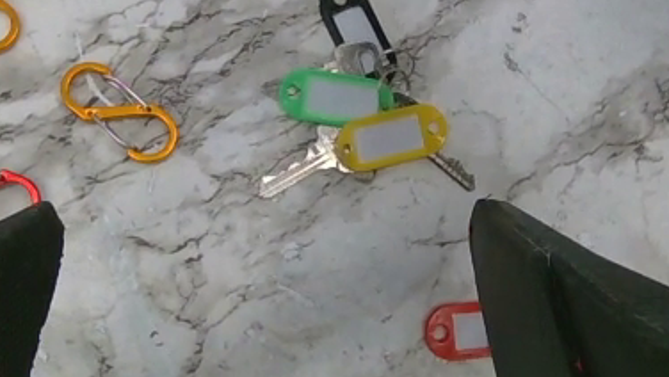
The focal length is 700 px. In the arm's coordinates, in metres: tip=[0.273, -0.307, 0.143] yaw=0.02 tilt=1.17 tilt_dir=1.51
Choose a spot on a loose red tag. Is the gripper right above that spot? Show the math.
Loose red tag: at (454, 328)
Spot straight below the gripper: (217, 270)
Error right in the picture ≈ 0.095 m
Error up in the picture ≈ -0.023 m
Picture right, in the arm's axes = (cos(yaw), sin(yaw)) = (cos(0.02), sin(0.02)) = (1.000, 0.020)
Picture up, in the arm's axes = (-sin(yaw), cos(yaw)) = (-0.020, 1.000)
Move = error right · picture right + error up · picture up = 0.095 · (1.000, 0.020) + (-0.023) · (-0.020, 1.000) = (0.095, -0.021) m
New position = tip + move = (0.273, -0.307) + (0.095, -0.021) = (0.368, -0.328) m
Length of the move = √(0.095² + (-0.021)²) = 0.097 m
Lined up (within 0.02 m)? 0.097 ≥ 0.02, so no
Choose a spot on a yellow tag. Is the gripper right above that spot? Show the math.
Yellow tag: at (395, 137)
Spot straight below the gripper: (217, 270)
Error right in the picture ≈ 0.072 m
Error up in the picture ≈ 0.054 m
Picture right, in the arm's axes = (cos(yaw), sin(yaw)) = (cos(0.02), sin(0.02)) = (1.000, 0.020)
Picture up, in the arm's axes = (-sin(yaw), cos(yaw)) = (-0.020, 1.000)
Move = error right · picture right + error up · picture up = 0.072 · (1.000, 0.020) + 0.054 · (-0.020, 1.000) = (0.071, 0.055) m
New position = tip + move = (0.273, -0.307) + (0.071, 0.055) = (0.344, -0.252) m
Length of the move = √(0.071² + 0.055²) = 0.090 m
Lined up (within 0.02 m)? 0.090 ≥ 0.02, so no
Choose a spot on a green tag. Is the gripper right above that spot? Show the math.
Green tag: at (333, 95)
Spot straight below the gripper: (217, 270)
Error right in the picture ≈ 0.045 m
Error up in the picture ≈ 0.071 m
Picture right, in the arm's axes = (cos(yaw), sin(yaw)) = (cos(0.02), sin(0.02)) = (1.000, 0.020)
Picture up, in the arm's axes = (-sin(yaw), cos(yaw)) = (-0.020, 1.000)
Move = error right · picture right + error up · picture up = 0.045 · (1.000, 0.020) + 0.071 · (-0.020, 1.000) = (0.044, 0.072) m
New position = tip + move = (0.273, -0.307) + (0.044, 0.072) = (0.317, -0.235) m
Length of the move = √(0.044² + 0.072²) = 0.084 m
Lined up (within 0.02 m)? 0.084 ≥ 0.02, so no
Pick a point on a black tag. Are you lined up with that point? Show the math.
Black tag: at (351, 18)
Spot straight below the gripper: (217, 270)
Error right in the picture ≈ 0.055 m
Error up in the picture ≈ 0.108 m
Picture right, in the arm's axes = (cos(yaw), sin(yaw)) = (cos(0.02), sin(0.02)) = (1.000, 0.020)
Picture up, in the arm's axes = (-sin(yaw), cos(yaw)) = (-0.020, 1.000)
Move = error right · picture right + error up · picture up = 0.055 · (1.000, 0.020) + 0.108 · (-0.020, 1.000) = (0.053, 0.109) m
New position = tip + move = (0.273, -0.307) + (0.053, 0.109) = (0.326, -0.198) m
Length of the move = √(0.053² + 0.109²) = 0.121 m
Lined up (within 0.02 m)? 0.121 ≥ 0.02, so no
